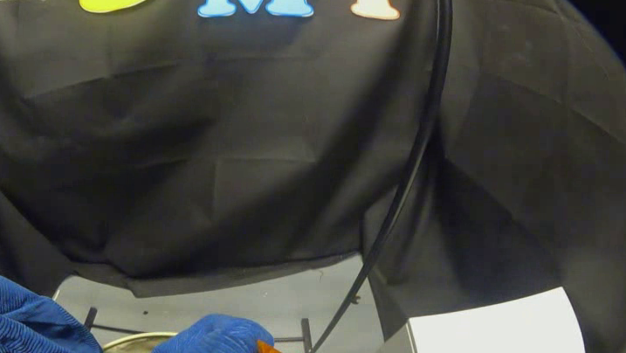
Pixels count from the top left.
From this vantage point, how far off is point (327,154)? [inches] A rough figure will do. 36in
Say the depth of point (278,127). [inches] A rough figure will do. 32in
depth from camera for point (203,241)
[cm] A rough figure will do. 90cm
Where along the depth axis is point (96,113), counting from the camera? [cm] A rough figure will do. 60cm
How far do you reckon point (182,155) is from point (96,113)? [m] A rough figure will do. 0.31m
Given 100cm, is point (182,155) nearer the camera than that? yes
